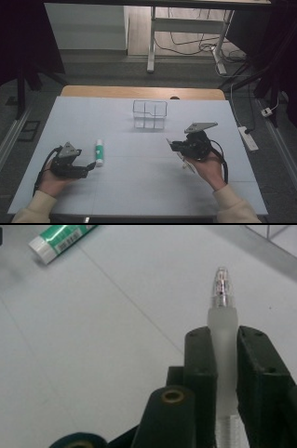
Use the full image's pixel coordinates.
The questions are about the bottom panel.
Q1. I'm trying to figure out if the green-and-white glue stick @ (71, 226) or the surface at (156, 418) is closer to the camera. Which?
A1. the surface at (156, 418)

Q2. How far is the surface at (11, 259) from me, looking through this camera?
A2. 33.8 cm

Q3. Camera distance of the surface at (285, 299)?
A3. 21.6 cm

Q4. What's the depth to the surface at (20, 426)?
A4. 22.9 cm

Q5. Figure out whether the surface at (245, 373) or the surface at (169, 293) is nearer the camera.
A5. the surface at (245, 373)

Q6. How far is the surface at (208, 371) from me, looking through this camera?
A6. 7.5 cm

